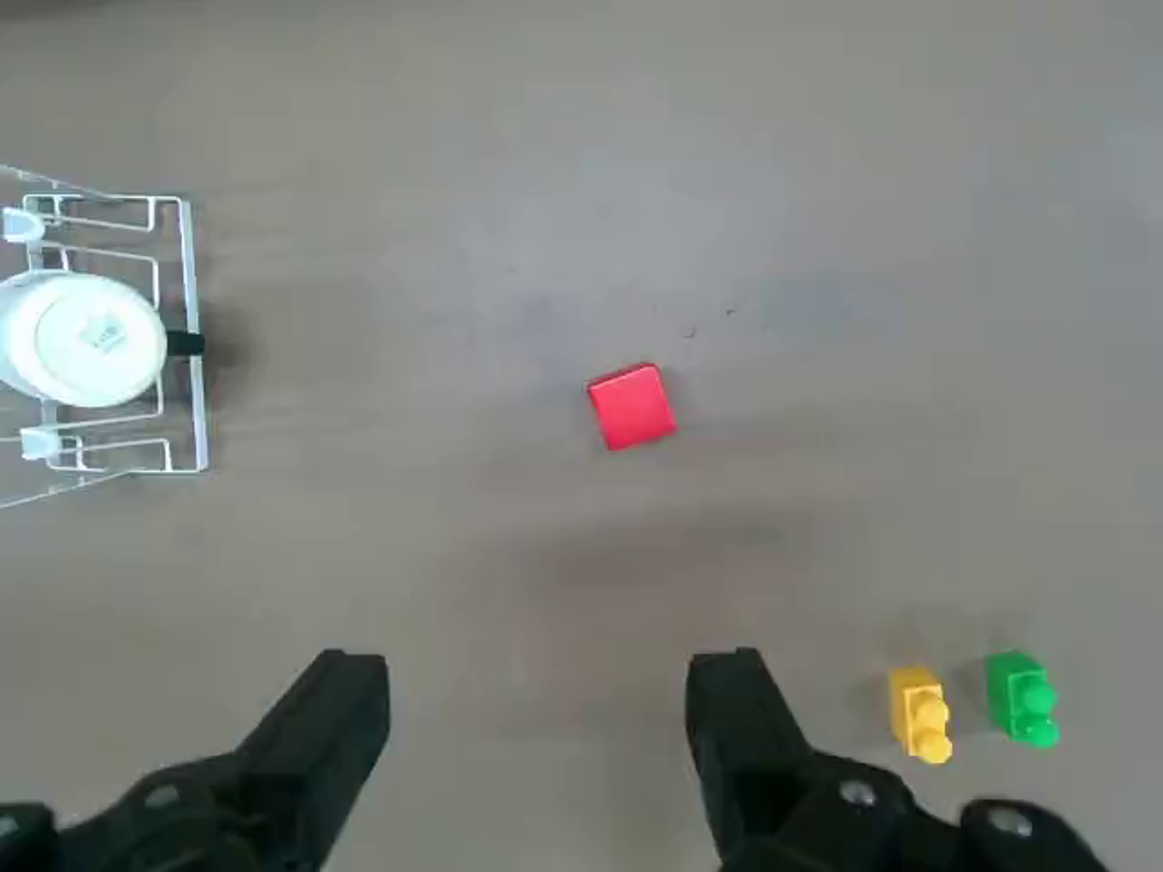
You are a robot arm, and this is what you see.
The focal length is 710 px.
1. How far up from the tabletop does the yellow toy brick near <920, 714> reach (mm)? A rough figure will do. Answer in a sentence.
The yellow toy brick near <920, 714> rises 42 mm from the tabletop.
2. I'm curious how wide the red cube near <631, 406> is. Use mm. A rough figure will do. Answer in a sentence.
To grasp the red cube near <631, 406>, the gripper must open about 50 mm.
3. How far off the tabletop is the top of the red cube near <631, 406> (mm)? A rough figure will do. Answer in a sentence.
Measured up from the tabletop, the highest point of the red cube near <631, 406> is at 95 mm.
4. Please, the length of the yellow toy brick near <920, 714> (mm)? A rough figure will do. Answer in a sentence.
A ruler laid along the yellow toy brick near <920, 714> would read about 76 mm.
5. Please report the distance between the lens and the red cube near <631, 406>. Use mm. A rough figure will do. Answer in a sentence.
The red cube near <631, 406> appears at a camera distance of 494 mm.
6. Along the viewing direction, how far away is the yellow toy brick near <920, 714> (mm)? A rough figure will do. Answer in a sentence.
The distance from the camera to the yellow toy brick near <920, 714> is 588 mm.
